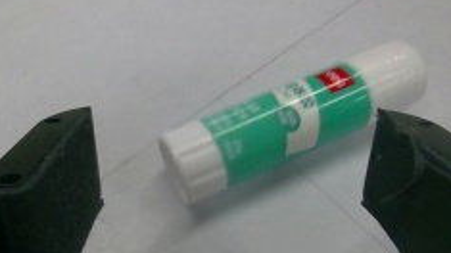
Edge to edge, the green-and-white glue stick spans 0.022 m.
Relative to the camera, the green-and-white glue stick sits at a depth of 0.133 m.
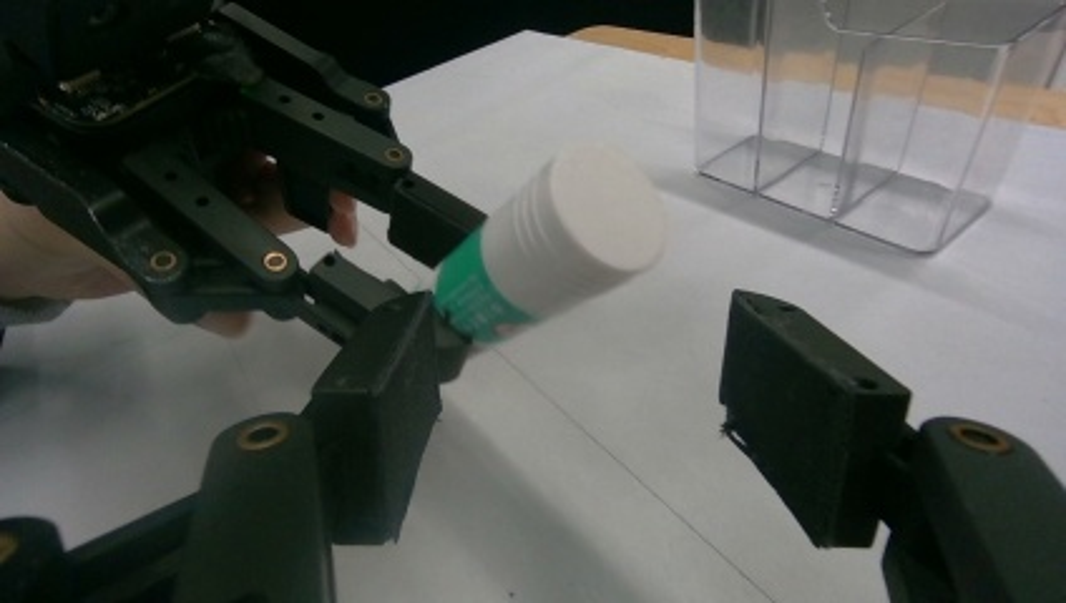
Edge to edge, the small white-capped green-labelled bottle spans 0.024 m.
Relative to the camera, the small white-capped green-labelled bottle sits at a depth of 0.099 m.
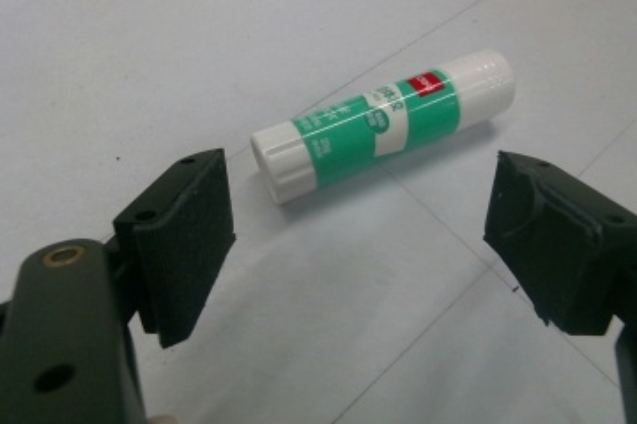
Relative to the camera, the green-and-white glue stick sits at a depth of 0.125 m.
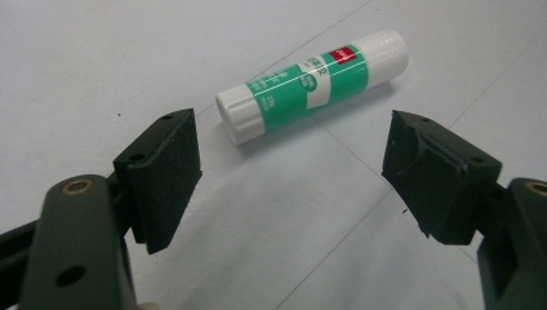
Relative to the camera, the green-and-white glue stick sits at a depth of 0.125 m.
